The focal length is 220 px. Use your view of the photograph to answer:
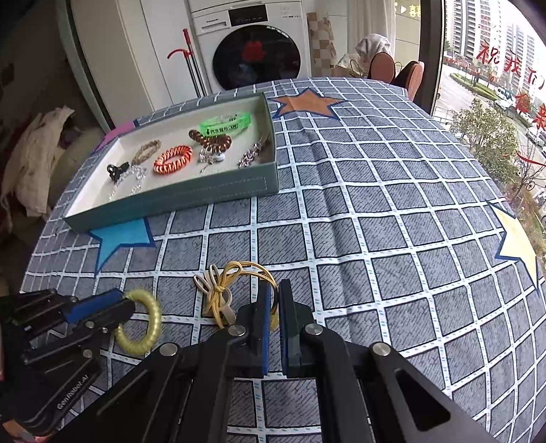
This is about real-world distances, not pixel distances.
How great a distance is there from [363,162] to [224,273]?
18.5 cm

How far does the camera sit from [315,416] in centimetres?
9.1

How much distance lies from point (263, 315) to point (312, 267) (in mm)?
78

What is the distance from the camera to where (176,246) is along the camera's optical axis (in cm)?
18.6

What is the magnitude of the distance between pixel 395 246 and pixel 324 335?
0.12m

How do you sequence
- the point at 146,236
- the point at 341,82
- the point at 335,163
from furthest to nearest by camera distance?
the point at 341,82 → the point at 335,163 → the point at 146,236

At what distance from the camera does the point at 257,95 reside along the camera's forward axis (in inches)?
12.45

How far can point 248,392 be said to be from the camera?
0.11 metres

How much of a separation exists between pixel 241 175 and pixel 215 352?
0.15 meters

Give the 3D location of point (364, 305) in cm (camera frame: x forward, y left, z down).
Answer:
(13.3, -6.2, 5.7)

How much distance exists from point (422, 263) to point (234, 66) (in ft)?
4.29

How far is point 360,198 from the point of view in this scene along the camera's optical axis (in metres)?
0.19

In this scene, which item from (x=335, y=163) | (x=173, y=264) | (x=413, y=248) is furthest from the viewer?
(x=335, y=163)

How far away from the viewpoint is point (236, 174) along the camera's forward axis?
0.611 feet

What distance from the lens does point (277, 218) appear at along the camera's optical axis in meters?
0.19

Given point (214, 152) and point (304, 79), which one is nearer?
point (214, 152)

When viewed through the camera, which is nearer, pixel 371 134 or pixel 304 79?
pixel 371 134

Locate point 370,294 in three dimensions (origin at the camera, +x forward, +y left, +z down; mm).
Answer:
(137, -68, 50)

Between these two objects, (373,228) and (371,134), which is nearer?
(373,228)

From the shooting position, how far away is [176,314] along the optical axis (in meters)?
0.14

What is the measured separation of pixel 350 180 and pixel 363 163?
0.03m

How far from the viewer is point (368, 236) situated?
0.545 ft

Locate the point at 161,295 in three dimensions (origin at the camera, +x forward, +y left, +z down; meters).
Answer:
(0.156, 0.090, 0.059)
